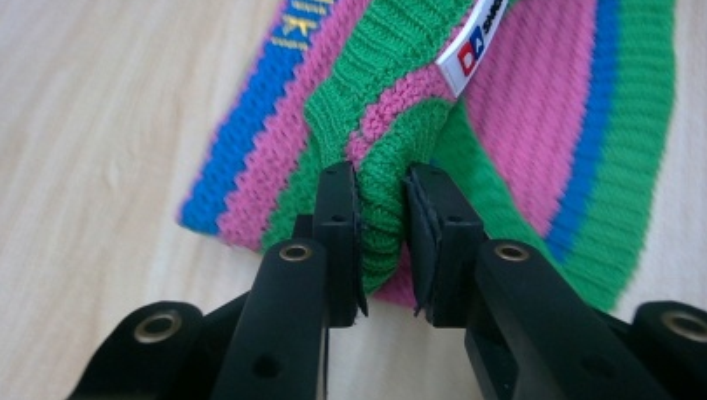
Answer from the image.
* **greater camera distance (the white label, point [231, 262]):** Point [231, 262]
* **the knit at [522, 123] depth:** 0.130m
